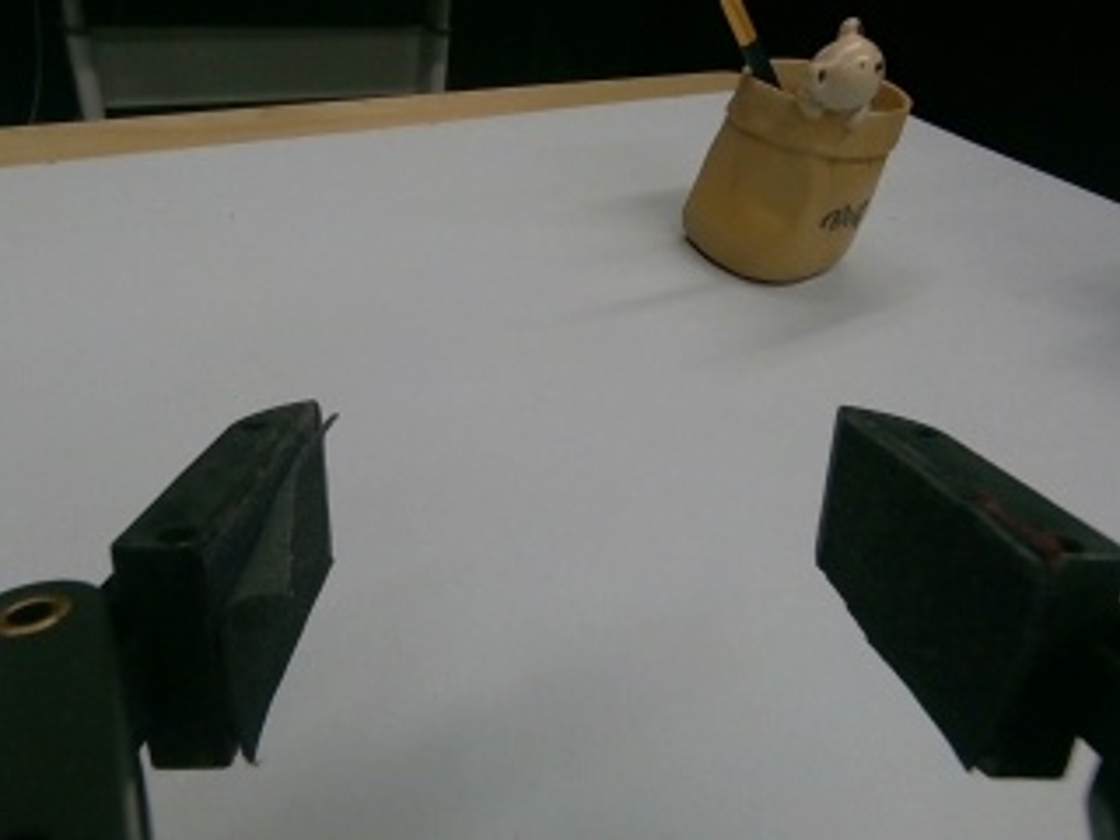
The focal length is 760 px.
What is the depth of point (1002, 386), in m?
0.308
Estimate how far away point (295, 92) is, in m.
1.647
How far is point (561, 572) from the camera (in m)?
0.206
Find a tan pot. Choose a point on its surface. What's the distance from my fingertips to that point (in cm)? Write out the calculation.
Where the fingertips would meet: at (565, 471), depth ~ 11.4 cm
Tan pot: at (792, 169), depth ~ 31.3 cm
Forward = object depth - fingertip depth = 31.3 - 11.4 = 19.9 cm
Right of the fingertips ~ 11.1 cm
Down from the fingertips ~ -11.1 cm
Total distance = sqrt(forward**2 + right**2 + down**2) = sqrt(19.9**2 + 11.1**2 + (-11.1)**2) = 25.3 cm
